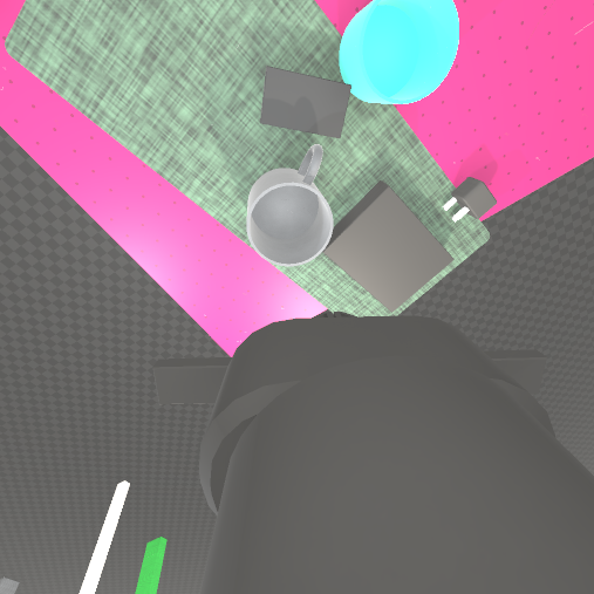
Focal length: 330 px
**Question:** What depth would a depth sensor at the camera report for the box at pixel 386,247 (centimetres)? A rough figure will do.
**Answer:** 42 centimeters.

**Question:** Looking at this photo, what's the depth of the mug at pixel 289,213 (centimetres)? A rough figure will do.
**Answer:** 41 centimeters.

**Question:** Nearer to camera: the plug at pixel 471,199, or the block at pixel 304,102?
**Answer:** The block.

